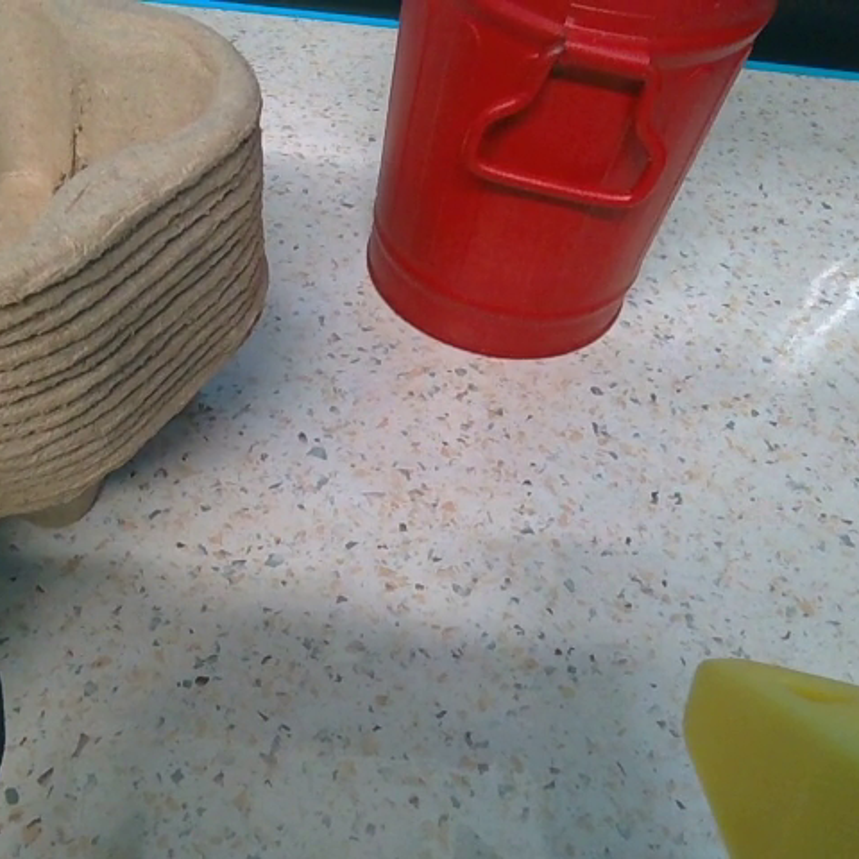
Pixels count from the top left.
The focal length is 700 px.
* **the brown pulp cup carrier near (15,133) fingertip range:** 13.9 centimeters
